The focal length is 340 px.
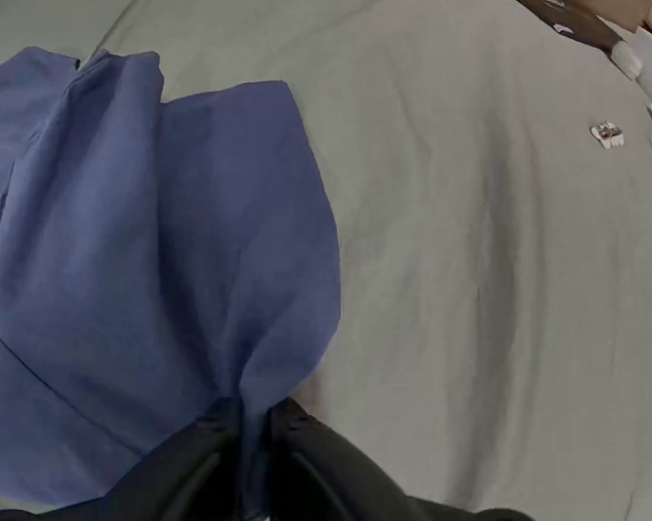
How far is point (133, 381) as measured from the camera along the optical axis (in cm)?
11.0

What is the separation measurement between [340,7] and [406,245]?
0.697ft

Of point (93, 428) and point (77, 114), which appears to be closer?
point (93, 428)

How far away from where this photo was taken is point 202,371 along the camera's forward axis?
120 mm

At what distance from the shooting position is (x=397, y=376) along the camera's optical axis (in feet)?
0.40

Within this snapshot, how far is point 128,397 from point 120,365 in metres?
0.01

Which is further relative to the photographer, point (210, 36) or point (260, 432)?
point (210, 36)

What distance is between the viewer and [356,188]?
0.498 feet

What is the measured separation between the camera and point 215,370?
12.0 centimetres

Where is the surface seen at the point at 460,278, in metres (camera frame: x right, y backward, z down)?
(0.058, -0.139, 0.008)

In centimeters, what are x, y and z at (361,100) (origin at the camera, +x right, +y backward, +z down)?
(2.3, -17.7, -8.9)

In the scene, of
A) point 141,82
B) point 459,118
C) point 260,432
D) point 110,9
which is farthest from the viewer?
point 110,9

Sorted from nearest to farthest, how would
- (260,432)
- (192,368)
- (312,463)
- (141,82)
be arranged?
(312,463) → (260,432) → (192,368) → (141,82)

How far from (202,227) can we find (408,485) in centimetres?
13.3

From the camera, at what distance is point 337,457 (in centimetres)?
7.4

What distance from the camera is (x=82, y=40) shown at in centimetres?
20.2

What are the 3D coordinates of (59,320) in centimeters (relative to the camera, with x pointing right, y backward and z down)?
(-10.8, -10.7, 2.5)

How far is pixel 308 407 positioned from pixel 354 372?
21mm

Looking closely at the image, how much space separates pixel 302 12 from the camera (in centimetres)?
21.8

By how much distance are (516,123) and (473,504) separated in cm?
20.3

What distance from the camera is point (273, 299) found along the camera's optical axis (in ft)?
0.42

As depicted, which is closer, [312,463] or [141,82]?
[312,463]

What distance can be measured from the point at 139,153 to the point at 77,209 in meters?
0.04
